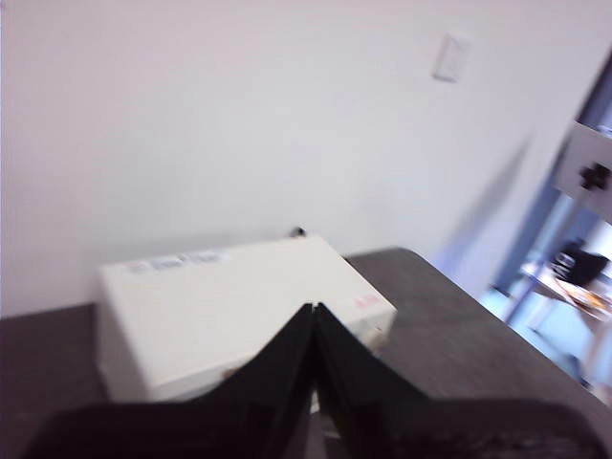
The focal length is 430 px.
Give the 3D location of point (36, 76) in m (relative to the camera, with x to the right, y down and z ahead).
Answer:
(-0.345, -0.191, 0.543)

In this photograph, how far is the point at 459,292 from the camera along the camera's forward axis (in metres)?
1.120

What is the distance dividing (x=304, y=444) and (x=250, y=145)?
2.348ft

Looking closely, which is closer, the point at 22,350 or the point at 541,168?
the point at 22,350

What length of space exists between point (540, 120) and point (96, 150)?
1.242m

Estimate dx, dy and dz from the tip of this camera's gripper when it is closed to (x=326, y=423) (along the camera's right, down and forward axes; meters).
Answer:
(0.002, 0.016, -0.019)

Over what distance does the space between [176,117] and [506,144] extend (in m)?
0.996

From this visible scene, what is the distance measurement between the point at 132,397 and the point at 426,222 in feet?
3.164

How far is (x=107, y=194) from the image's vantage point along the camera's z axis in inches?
26.95

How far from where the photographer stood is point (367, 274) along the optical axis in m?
1.080

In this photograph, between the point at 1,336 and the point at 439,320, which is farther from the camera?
the point at 439,320

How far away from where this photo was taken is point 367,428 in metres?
0.061

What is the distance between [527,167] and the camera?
56.85 inches

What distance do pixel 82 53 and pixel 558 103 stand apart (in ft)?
4.310

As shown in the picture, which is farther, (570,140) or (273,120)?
(570,140)

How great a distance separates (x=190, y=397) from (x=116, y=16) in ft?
1.558

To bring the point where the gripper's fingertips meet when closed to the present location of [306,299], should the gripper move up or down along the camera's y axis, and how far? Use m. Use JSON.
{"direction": "down", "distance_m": 0.067}

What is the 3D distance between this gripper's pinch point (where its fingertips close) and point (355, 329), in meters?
0.497

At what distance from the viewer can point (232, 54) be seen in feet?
2.199

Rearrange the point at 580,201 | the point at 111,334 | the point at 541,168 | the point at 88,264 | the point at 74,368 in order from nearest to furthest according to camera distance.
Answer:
the point at 111,334 → the point at 74,368 → the point at 88,264 → the point at 580,201 → the point at 541,168

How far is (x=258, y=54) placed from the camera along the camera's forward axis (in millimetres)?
694

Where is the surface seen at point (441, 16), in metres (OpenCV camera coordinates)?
(0.256, -0.427, 0.872)

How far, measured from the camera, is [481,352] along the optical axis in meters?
0.932

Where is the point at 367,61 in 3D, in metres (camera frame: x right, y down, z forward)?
(0.103, -0.320, 0.826)

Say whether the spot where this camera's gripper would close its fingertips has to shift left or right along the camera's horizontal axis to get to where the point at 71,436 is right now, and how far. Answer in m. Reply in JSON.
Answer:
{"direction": "left", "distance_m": 0.030}

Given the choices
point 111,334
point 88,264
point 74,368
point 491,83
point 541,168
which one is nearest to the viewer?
point 111,334

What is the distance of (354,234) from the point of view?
3.630 ft
